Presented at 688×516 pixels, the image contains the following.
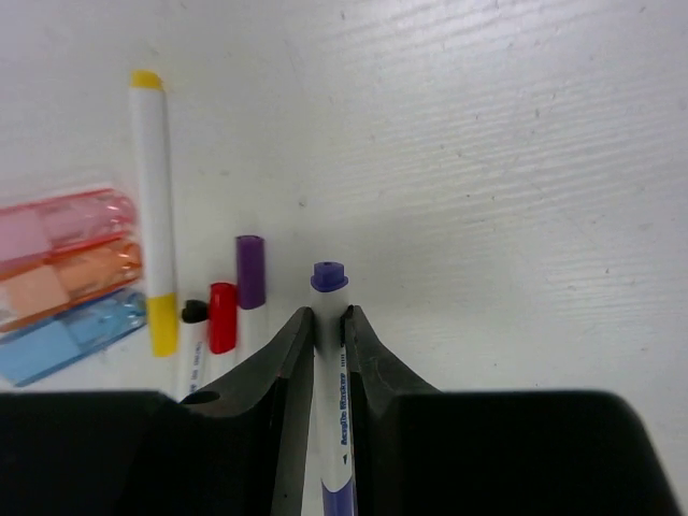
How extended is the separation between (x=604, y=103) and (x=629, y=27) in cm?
2.5

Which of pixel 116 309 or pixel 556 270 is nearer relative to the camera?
pixel 556 270

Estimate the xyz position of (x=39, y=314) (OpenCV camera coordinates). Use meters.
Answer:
(-0.142, 0.025, 0.195)

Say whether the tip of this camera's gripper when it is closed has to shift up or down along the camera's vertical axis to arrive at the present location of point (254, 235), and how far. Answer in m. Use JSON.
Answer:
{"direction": "up", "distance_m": 0.030}

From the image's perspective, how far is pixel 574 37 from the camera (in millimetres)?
148

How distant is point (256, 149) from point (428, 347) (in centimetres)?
11.2

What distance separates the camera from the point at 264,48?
161mm

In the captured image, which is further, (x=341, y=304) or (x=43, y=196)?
(x=43, y=196)

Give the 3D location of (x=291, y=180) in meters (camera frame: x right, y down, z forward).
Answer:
(-0.022, -0.033, 0.174)

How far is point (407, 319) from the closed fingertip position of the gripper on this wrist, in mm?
49

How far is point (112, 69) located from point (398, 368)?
16.5 centimetres

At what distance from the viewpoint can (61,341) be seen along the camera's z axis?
196mm

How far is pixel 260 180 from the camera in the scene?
17.5 cm

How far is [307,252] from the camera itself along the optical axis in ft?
0.597

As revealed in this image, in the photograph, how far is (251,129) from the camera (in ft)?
0.557

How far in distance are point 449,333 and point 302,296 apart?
0.218ft

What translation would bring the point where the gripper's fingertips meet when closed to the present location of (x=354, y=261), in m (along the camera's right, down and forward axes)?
(0.009, -0.019, 0.032)

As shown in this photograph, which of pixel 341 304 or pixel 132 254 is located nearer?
pixel 341 304

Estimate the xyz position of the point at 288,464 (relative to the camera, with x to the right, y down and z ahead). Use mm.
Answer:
(-11, 39, 80)

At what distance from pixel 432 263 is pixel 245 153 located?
0.293ft

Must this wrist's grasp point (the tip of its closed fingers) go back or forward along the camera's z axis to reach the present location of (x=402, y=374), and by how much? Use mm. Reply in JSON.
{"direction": "back", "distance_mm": 62}

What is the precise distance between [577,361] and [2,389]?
0.285 m

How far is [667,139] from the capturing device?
154 millimetres

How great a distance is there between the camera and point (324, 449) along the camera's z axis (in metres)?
0.165

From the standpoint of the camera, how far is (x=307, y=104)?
0.540 feet
